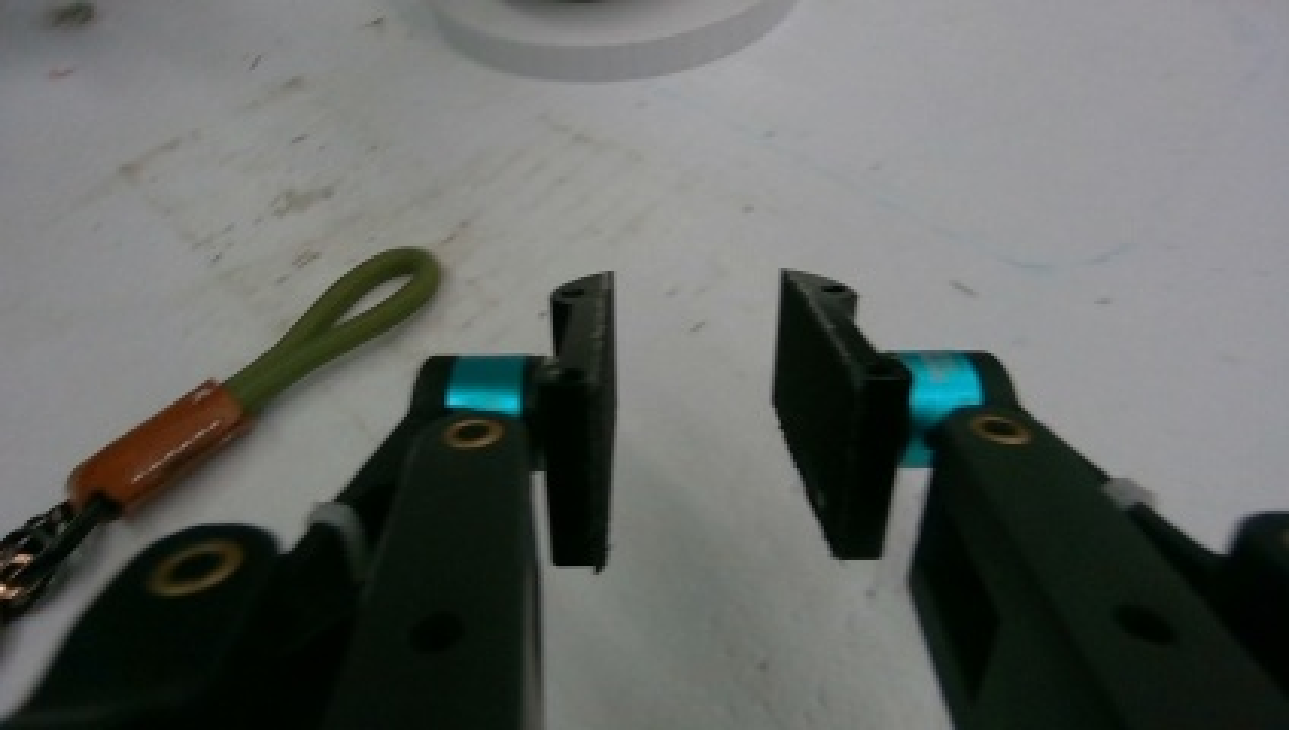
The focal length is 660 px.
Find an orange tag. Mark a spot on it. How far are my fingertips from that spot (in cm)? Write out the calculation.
Where the fingertips would meet: at (696, 403), depth ≈ 11.2 cm
Orange tag: at (177, 439), depth ≈ 16.1 cm
Ahead = object depth - fingertip depth = 16.1 - 11.2 = 4.9 cm
Right of the fingertips ≈ -12.3 cm
Down from the fingertips ≈ 1.2 cm
Distance = √(ahead² + right² + down²) = √(4.9² + (-12.3)² + 1.2²) = 13.3 cm
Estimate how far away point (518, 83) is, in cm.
25.6
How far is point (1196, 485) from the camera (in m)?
0.147
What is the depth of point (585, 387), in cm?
8.0
